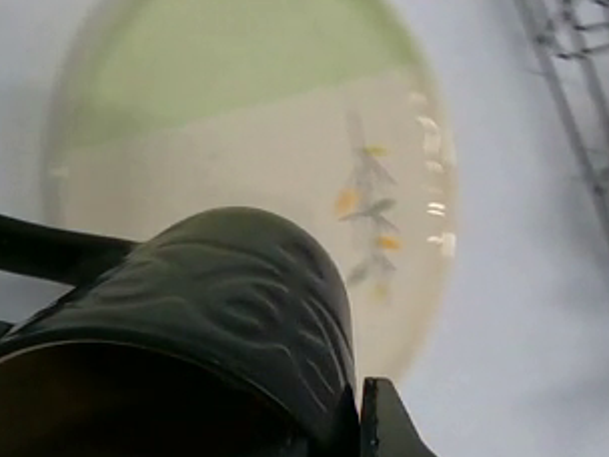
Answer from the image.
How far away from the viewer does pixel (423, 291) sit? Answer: Approximately 40 centimeters.
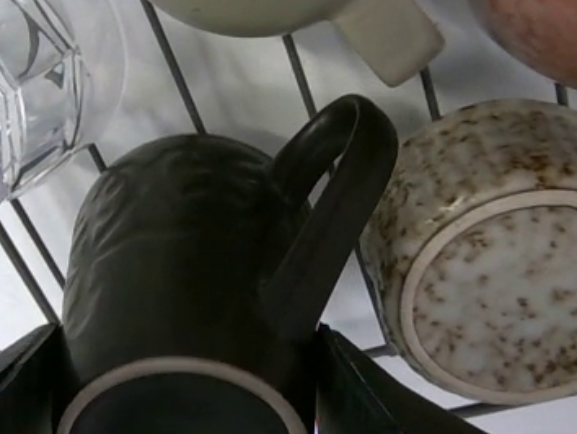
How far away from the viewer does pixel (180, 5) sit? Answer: Approximately 11 centimeters.
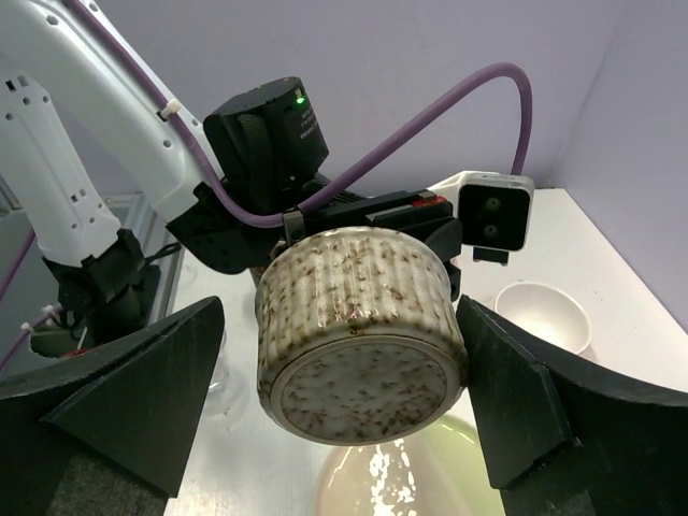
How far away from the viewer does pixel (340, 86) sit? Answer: Approximately 67 centimeters.
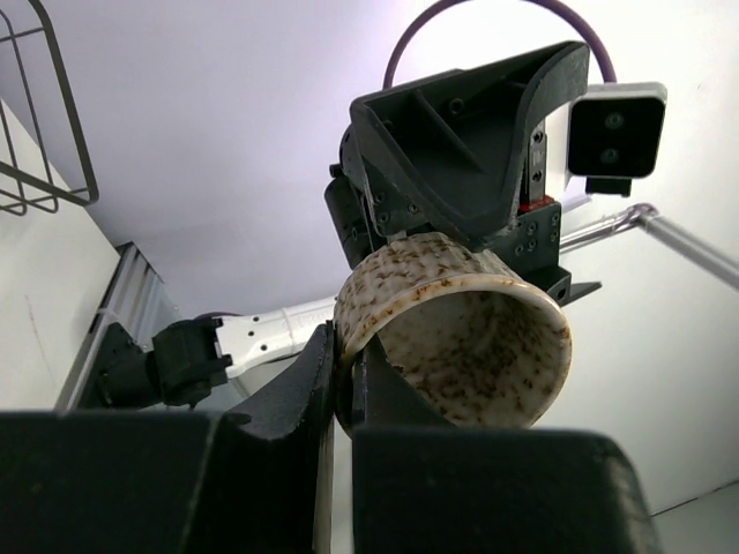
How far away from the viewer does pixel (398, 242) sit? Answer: Approximately 15 centimeters.
